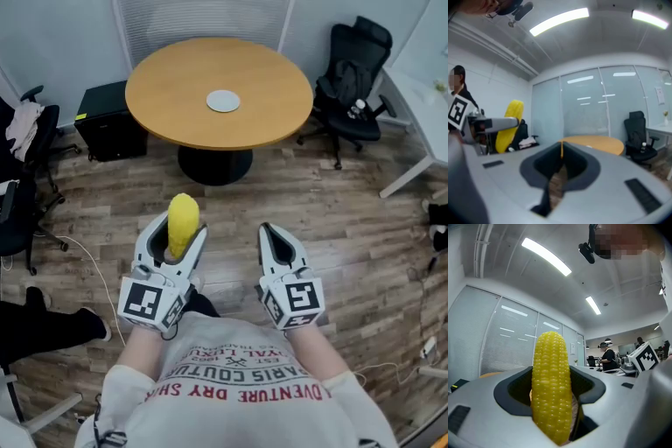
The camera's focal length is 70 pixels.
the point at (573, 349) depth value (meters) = 2.89
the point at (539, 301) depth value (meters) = 1.93
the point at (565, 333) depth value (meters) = 2.65
